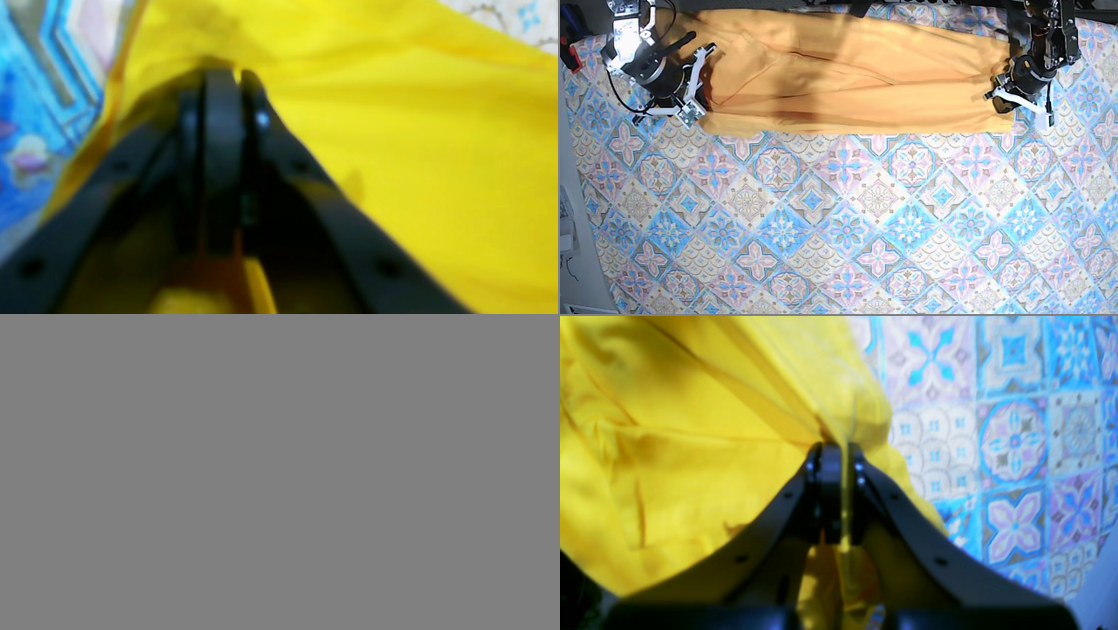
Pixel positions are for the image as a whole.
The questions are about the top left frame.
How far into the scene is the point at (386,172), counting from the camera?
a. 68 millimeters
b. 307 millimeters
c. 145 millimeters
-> c
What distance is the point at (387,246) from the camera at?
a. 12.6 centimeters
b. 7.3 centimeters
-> b
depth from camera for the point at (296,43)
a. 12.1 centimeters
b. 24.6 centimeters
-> a
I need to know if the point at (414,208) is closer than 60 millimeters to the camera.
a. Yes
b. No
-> b
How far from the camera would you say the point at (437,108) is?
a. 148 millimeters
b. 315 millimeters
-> a
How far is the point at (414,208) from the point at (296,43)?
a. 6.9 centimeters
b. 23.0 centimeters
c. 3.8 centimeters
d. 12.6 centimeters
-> a
